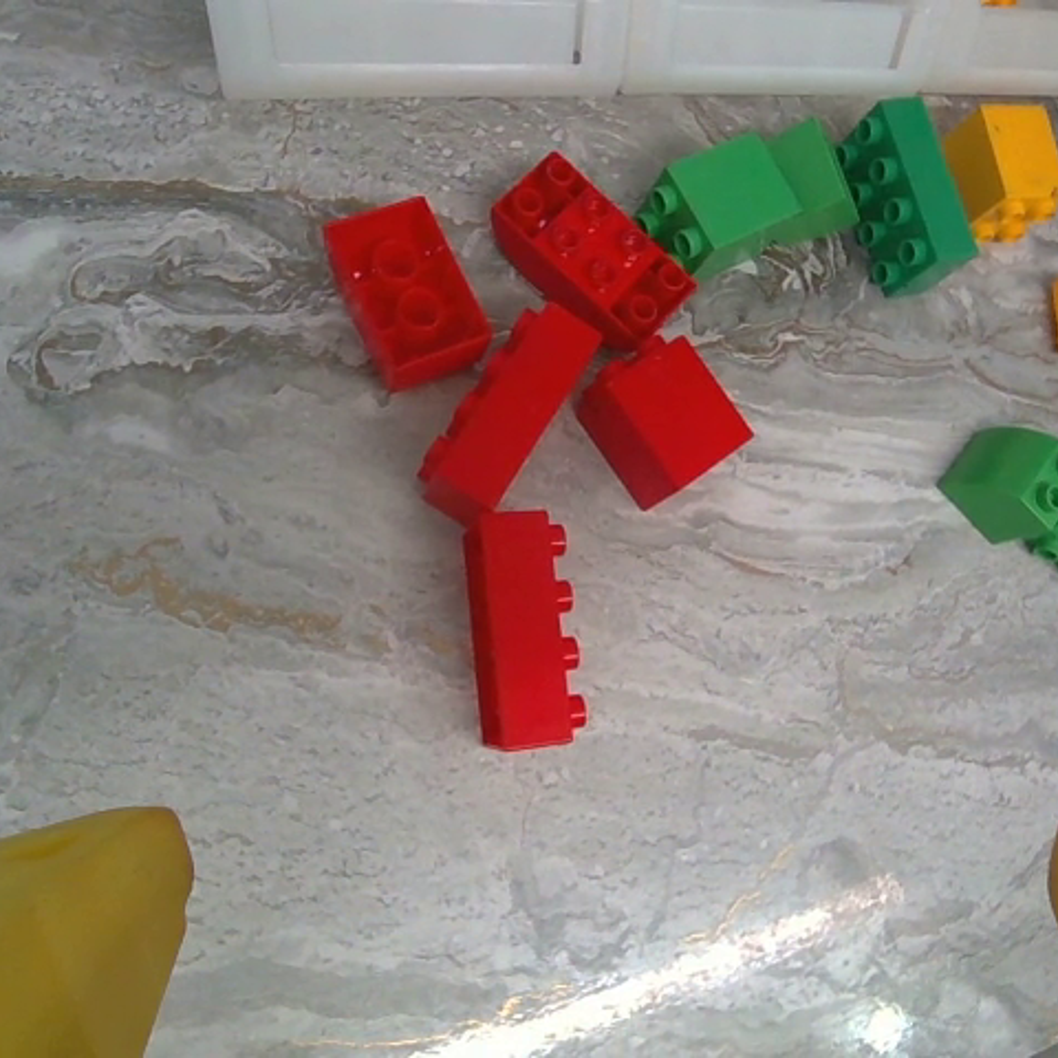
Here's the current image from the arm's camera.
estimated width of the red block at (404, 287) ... 3.4 cm.
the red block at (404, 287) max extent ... 5.1 cm.
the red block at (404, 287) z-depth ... 25.0 cm.
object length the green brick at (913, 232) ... 6.6 cm.
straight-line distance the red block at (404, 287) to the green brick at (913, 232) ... 18.1 cm.
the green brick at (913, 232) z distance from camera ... 30.6 cm.
